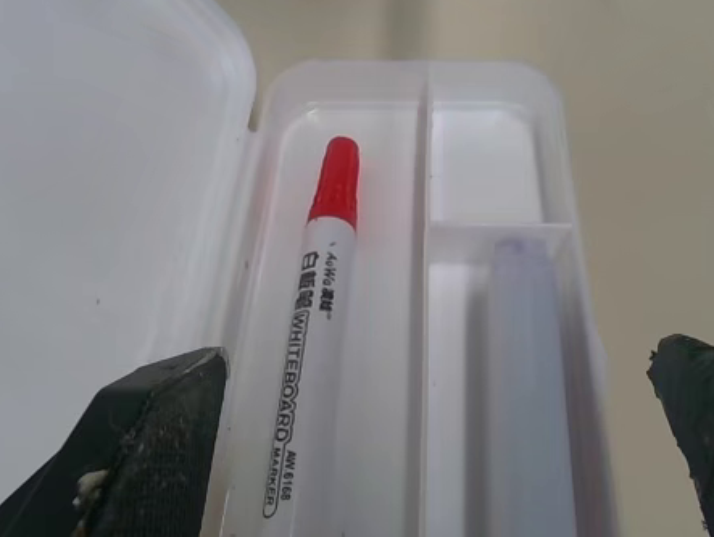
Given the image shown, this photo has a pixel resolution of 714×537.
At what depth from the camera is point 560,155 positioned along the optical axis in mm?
192

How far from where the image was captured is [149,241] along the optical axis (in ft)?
0.50

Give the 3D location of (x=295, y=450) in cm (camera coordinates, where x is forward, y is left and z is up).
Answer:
(14.2, 1.4, -4.1)

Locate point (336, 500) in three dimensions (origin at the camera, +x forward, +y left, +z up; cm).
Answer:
(14.4, 0.5, -5.4)

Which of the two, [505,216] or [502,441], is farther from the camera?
[505,216]

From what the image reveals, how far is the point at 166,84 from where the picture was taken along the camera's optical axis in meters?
0.17

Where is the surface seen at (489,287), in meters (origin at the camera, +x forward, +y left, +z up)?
(0.169, -0.035, -0.005)

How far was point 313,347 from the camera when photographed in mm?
155

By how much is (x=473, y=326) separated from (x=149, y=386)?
0.10 meters

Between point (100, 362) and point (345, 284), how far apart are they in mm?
62

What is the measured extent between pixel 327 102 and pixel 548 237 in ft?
0.28

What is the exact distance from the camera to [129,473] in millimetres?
66

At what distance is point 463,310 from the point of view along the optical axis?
0.17 m

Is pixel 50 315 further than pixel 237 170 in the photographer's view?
No

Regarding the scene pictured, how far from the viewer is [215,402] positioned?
9.7 cm

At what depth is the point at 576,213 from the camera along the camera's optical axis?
17.9cm

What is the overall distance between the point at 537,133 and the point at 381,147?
0.162ft

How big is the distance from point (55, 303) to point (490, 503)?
0.325ft

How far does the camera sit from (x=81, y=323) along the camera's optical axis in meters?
0.13

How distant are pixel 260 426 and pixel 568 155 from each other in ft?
0.39
